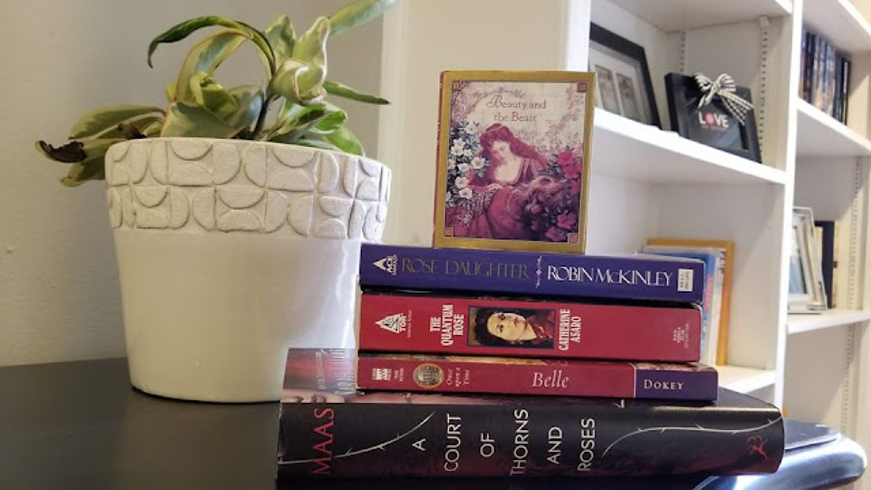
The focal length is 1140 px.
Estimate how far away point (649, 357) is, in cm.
56.8
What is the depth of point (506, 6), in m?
0.815
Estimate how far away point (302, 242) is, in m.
0.614
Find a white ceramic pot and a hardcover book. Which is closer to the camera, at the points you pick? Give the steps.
White ceramic pot: pixel (237, 257), depth ~ 60.5 cm
Hardcover book: pixel (511, 432), depth ~ 52.0 cm
Compare the depths: 52.0 < 60.5
Closer to the camera: hardcover book
